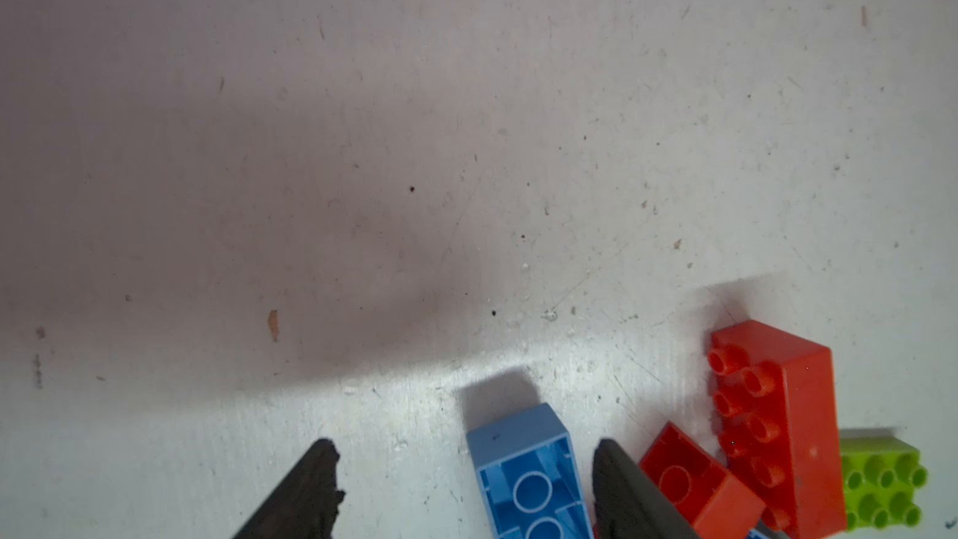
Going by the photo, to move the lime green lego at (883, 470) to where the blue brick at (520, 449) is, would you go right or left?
left
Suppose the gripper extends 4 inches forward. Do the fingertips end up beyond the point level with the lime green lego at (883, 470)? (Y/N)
Y
